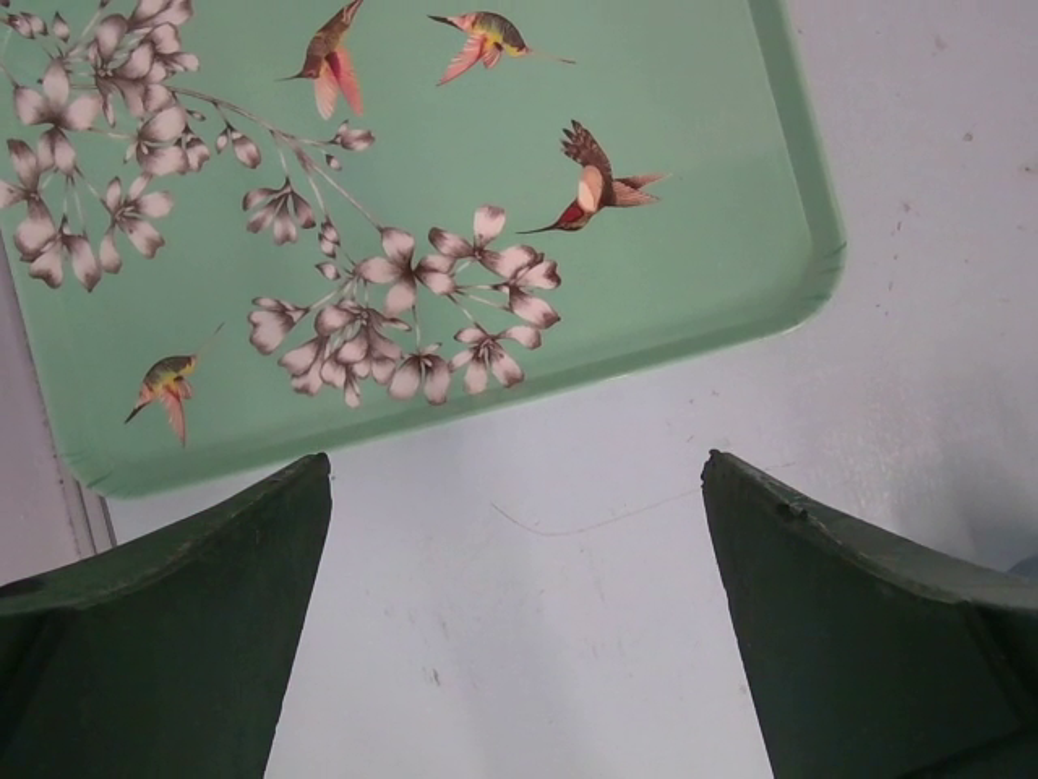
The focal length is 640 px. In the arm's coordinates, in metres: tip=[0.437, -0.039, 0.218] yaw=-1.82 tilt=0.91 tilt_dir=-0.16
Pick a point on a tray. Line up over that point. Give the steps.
Tray: pixel (286, 279)
Spot straight below the gripper: (562, 435)
Gap right in the picture ~ -0.156 m
Gap up in the picture ~ 0.088 m
Picture right, in the arm's axes = (cos(yaw), sin(yaw)) = (cos(-1.82), sin(-1.82)) = (-0.247, -0.969)
Picture up, in the arm's axes = (-sin(yaw), cos(yaw)) = (0.969, -0.247)
Move = gap right * picture right + gap up * picture up = -0.156 * (-0.247, -0.969) + 0.088 * (0.969, -0.247) = (0.124, 0.129) m
Target = tip + move = (0.437, -0.039) + (0.124, 0.129) = (0.561, 0.090) m
Length of the move = sqrt(0.124**2 + 0.129**2) = 0.179 m
Lined up to begin with (within 0.02 m)? 0.179 >= 0.02, so no
